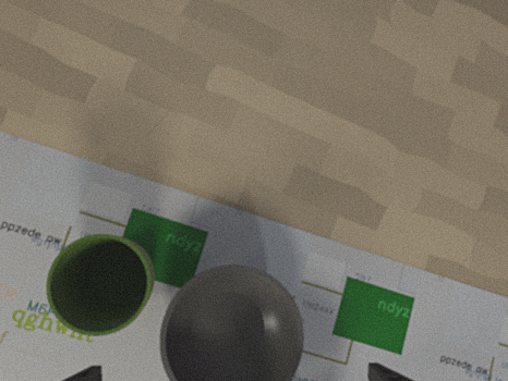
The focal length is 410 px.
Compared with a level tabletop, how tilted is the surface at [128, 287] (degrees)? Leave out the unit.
0
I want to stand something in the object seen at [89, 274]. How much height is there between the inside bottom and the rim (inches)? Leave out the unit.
2.9
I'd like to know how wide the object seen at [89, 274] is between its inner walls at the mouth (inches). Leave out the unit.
2.0
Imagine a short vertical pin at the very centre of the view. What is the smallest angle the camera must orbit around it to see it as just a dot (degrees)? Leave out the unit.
12
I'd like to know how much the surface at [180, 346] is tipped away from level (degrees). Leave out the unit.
47
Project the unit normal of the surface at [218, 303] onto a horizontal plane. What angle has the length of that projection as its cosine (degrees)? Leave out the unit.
90
